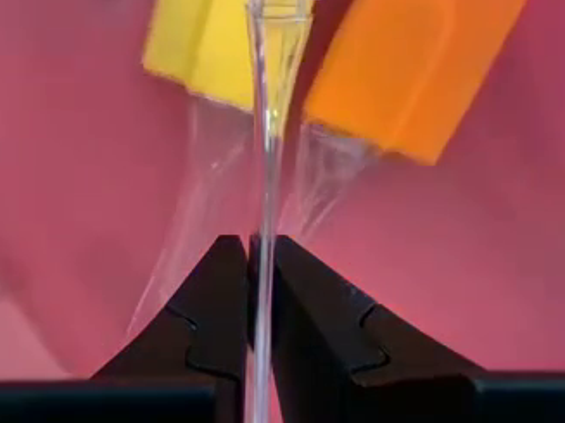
The point at (123, 358) is at a depth of 6.3cm.
The camera is separated from the orange spatula at (439, 18) by 11.7cm.
Measured in 3D, the distance from the point at (391, 201) to the yellow spatula at (197, 9) is 6.5cm.
The point at (75, 102) sits 13.3cm from the camera.
